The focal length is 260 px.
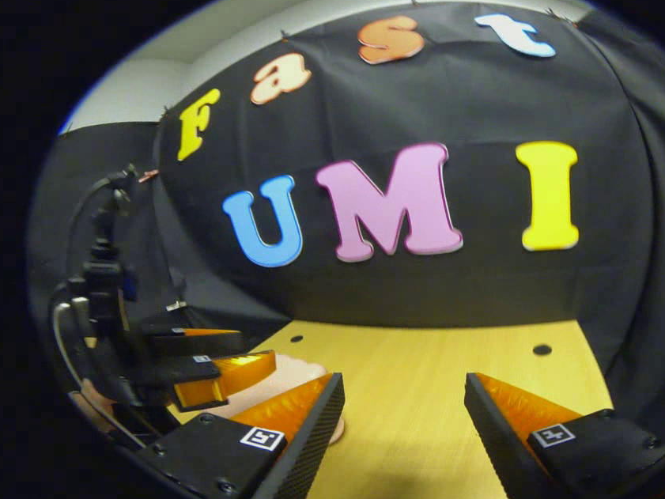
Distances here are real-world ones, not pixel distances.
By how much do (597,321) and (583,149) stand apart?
0.589 meters

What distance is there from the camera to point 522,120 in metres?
0.406

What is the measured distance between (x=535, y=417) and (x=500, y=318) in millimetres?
674

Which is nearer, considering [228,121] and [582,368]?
[582,368]

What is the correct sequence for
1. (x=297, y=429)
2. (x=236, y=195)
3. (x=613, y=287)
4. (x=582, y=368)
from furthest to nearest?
(x=236, y=195) > (x=613, y=287) > (x=582, y=368) > (x=297, y=429)

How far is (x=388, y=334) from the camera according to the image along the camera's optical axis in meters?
0.796

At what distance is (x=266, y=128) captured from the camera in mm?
747

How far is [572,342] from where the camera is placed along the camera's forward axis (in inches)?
16.13

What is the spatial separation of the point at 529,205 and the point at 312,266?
654mm

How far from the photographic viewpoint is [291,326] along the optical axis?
105.0cm

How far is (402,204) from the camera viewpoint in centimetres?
60.7

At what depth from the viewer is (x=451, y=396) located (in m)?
0.443

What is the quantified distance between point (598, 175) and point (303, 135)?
834 millimetres

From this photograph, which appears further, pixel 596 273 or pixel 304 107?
pixel 304 107

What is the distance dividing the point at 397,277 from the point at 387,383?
1.104 feet

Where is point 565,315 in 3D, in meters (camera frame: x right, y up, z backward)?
(0.658, -0.211, -0.471)

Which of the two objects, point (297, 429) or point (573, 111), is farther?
point (573, 111)

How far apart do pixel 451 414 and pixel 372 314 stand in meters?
0.468

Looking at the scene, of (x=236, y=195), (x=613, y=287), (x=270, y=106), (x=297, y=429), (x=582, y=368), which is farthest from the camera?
(x=236, y=195)

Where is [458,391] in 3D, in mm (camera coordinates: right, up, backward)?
(275, -381, -452)

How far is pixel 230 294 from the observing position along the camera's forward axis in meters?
1.047

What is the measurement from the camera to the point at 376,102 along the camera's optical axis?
0.569m

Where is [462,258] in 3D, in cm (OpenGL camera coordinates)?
(33.0, -2.5, -58.1)
